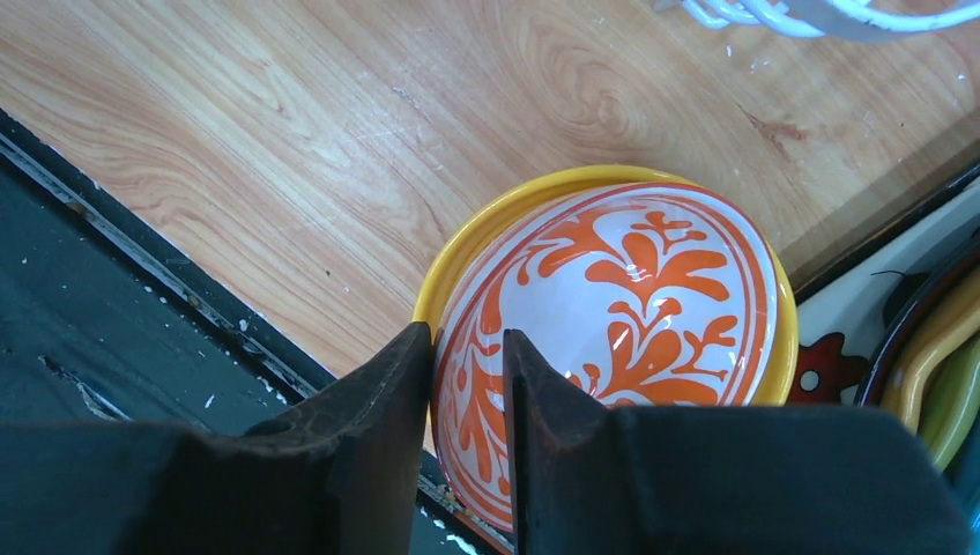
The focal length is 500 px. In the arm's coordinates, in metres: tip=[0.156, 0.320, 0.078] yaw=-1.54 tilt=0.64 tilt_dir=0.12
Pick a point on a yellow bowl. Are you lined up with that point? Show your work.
Yellow bowl: pixel (552, 185)
Going straight down, the gripper lands at: (465, 334)
Gap right in the picture ≈ 0.025 m
Gap up in the picture ≈ 0.043 m
Picture right, in the arm's axes = (cos(yaw), sin(yaw)) = (cos(-1.54), sin(-1.54)) = (0.031, -1.000)
Picture up, in the arm's axes = (-sin(yaw), cos(yaw)) = (1.000, 0.031)
Move = gap right × picture right + gap up × picture up = 0.025 × (0.031, -1.000) + 0.043 × (1.000, 0.031) = (0.044, -0.024) m
New position = tip + move = (0.156, 0.320) + (0.044, -0.024) = (0.200, 0.296) m
Distance to move = √(0.044² + (-0.024)²) = 0.050 m
Lined up (within 0.02 m)? 0.050 ≥ 0.02, so no
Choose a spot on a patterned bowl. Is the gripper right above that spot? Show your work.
Patterned bowl: pixel (631, 272)
Going straight down, the gripper lands at: (465, 334)
Gap right in the picture ≈ 0.049 m
Gap up in the picture ≈ 0.020 m
Picture right, in the arm's axes = (cos(yaw), sin(yaw)) = (cos(-1.54), sin(-1.54)) = (0.031, -1.000)
Picture up, in the arm's axes = (-sin(yaw), cos(yaw)) = (1.000, 0.031)
Move = gap right × picture right + gap up × picture up = 0.049 × (0.031, -1.000) + 0.020 × (1.000, 0.031) = (0.022, -0.048) m
New position = tip + move = (0.156, 0.320) + (0.022, -0.048) = (0.178, 0.272) m
Distance to move = √(0.022² + (-0.048)²) = 0.053 m
Lined up (within 0.02 m)? 0.053 ≥ 0.02, so no
